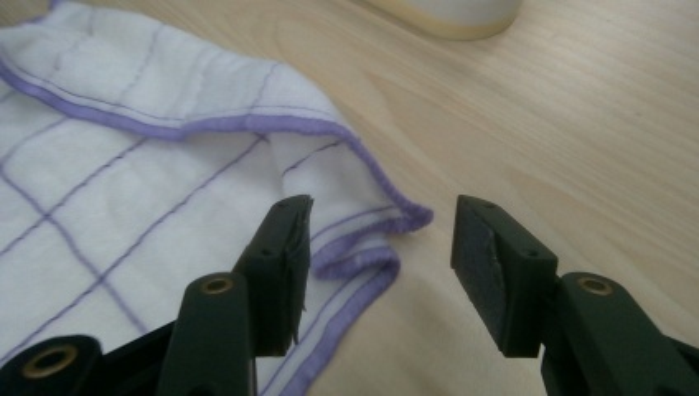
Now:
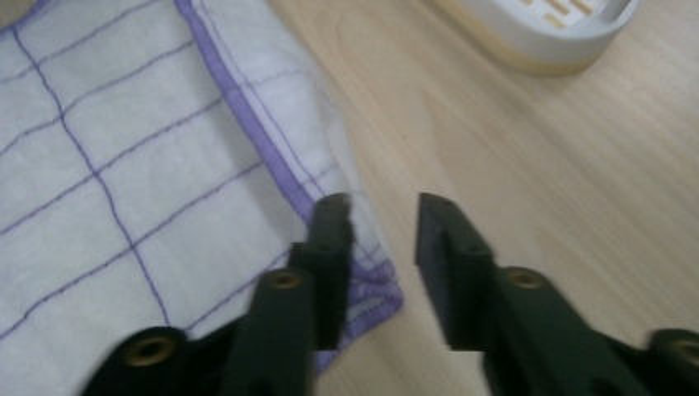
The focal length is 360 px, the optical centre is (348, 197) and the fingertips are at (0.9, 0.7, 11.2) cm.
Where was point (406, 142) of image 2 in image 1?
[365, 121]
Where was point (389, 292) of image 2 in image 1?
[386, 257]
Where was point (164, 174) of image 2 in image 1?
[123, 199]
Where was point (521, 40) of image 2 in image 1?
[445, 10]
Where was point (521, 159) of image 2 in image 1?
[474, 112]
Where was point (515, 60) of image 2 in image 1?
[444, 29]
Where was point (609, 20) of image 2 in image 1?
out of view
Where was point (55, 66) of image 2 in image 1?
out of view
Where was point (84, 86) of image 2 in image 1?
[21, 133]
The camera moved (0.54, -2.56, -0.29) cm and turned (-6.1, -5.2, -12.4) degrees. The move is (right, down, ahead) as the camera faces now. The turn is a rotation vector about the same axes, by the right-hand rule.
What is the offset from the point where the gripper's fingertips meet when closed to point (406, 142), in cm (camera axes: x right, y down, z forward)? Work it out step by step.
Same point in image 1: (365, 121)
Lens distortion: small
Without the rotation = (365, 121) rotated by (6.1, 5.2, 12.4) degrees = (420, 88)
Parallax in y = 88 - 142 = -54 px
Pixels from centre = 88 - 197 = -109 px
Depth = (focal length × move down - pixels from centre × move ahead) / parallax = (360 × (-2.56) - (-109) × (-0.29)) / (-54) = (-921.6 - 31.61) / (-54) = -953.21 / (-54) = 17.7 cm
Right of the camera = (x - centre x) × depth / focal length = (406 - 348) × 17.7 / 360 = 2.9 cm
Down from the camera = (y - centre y) × depth / focal length = (142 - 197) × 17.7 / 360 = -2.7 cm
From the fingertips = (right, down, depth) - fingertips = (2.9, -2.7, 17.7) - (0.9, 0.7, 11.2) = (2.0, -3.4, 6.5) cm
Would closing now pinch that exact spot? no
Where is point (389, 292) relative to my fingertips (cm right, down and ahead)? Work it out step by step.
Same point in image 1: (386, 257)
Lens distortion: small
Without the rotation = (386, 257) rotated by (6.1, 5.2, 12.4) degrees = (409, 229)
Parallax in y = 229 - 292 = -63 px
Pixels from centre = 229 - 197 = 32 px
Depth = (focal length × move down - pixels from centre × move ahead) / parallax = (360 × (-2.56) - 32 × (-0.29)) / (-63) = (-921.6 - (-9.28)) / (-63) = -912.32 / (-63) = 14.5 cm
Right of the camera = (x - centre x) × depth / focal length = (389 - 348) × 14.5 / 360 = 1.7 cm
Down from the camera = (y - centre y) × depth / focal length = (292 - 197) × 14.5 / 360 = 3.8 cm
From the fingertips = (right, down, depth) - fingertips = (1.7, 3.8, 14.5) - (0.9, 0.7, 11.2) = (0.8, 3.1, 3.3) cm
Would closing now pinch that exact spot? no
